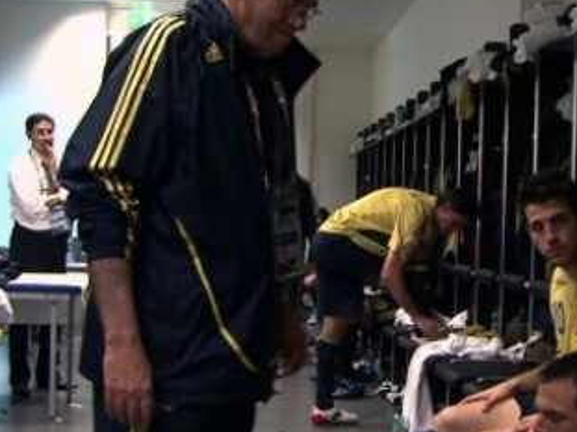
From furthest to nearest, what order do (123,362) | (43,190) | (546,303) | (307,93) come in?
1. (307,93)
2. (43,190)
3. (546,303)
4. (123,362)

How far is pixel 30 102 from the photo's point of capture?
9.94 metres

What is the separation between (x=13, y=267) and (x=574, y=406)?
3690 millimetres

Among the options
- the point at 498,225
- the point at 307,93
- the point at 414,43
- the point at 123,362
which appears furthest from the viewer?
the point at 307,93

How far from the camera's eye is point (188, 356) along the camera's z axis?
1531 mm

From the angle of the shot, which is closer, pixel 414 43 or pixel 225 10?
pixel 225 10

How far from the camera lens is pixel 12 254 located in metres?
5.82

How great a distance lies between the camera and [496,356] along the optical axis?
12.4 feet

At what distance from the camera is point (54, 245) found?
590cm

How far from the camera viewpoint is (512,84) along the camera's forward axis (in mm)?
4366

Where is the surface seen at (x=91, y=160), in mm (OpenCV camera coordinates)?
(-276, -78, 1503)

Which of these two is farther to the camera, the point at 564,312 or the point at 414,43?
the point at 414,43

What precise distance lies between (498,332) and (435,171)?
2.01m

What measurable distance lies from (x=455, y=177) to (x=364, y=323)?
124 cm

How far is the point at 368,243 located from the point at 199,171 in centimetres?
352

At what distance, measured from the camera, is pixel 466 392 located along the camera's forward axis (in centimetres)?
328

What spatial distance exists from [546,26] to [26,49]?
713cm

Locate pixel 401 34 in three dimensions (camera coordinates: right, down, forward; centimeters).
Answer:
(100, -160, 930)

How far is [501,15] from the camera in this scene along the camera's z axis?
5.46 metres

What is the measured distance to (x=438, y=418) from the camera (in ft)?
9.83

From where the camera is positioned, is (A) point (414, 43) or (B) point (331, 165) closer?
(A) point (414, 43)

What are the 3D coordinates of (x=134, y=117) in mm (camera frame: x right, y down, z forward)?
(-218, -140, 1519)

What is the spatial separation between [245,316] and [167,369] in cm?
14
